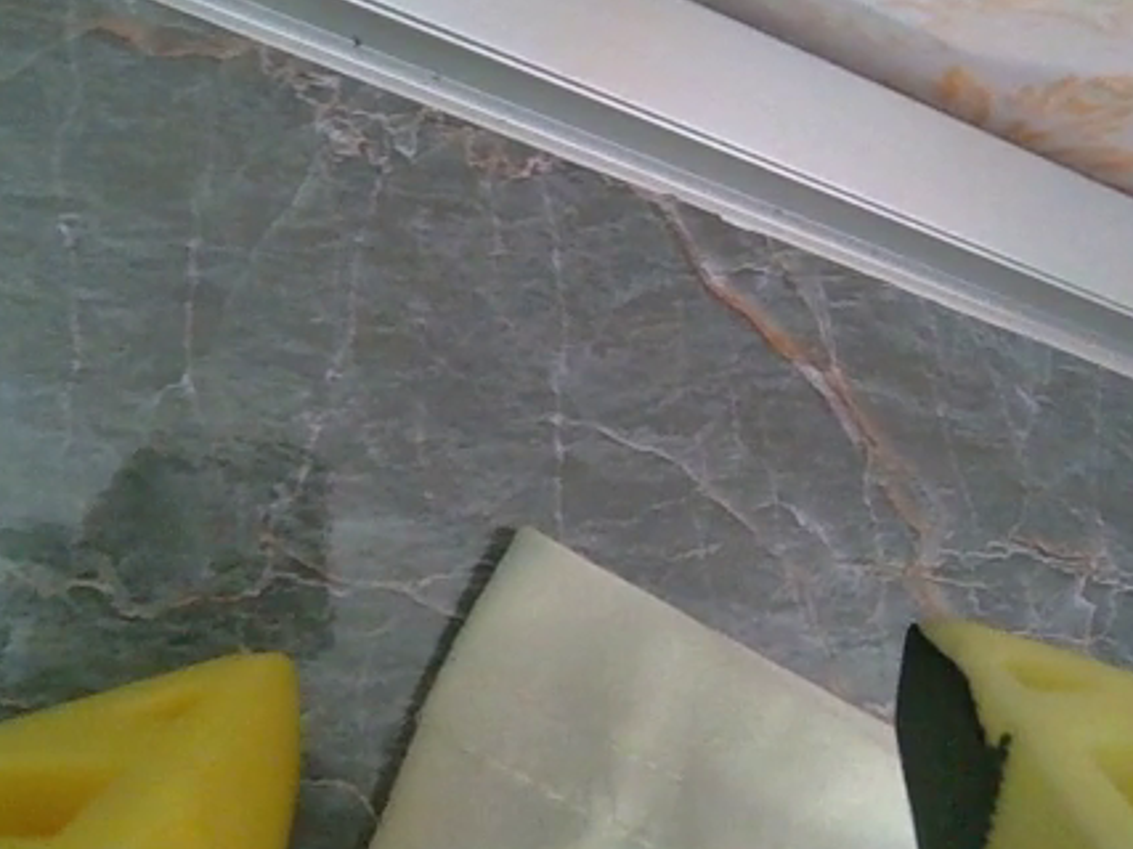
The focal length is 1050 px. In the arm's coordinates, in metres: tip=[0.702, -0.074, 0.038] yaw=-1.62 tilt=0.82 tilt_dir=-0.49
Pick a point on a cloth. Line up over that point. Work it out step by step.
Cloth: pixel (611, 765)
Spot straight below the gripper: (543, 667)
Offset right in the picture ≈ 0.008 m
Offset up in the picture ≈ -0.011 m
Picture right, in the arm's axes = (cos(yaw), sin(yaw)) = (cos(-1.62), sin(-1.62)) = (-0.049, -0.999)
Picture up, in the arm's axes = (-sin(yaw), cos(yaw)) = (0.999, -0.049)
Move = offset right · picture right + offset up · picture up = 0.008 · (-0.049, -0.999) + (-0.011) · (0.999, -0.049) = (-0.011, -0.007) m
Target = tip + move = (0.702, -0.074) + (-0.011, -0.007) = (0.691, -0.081) m
Length of the move = √((-0.011)² + (-0.007)²) = 0.013 m
Lined up before the move (within 0.02 m)? 0.013 < 0.02, so yes
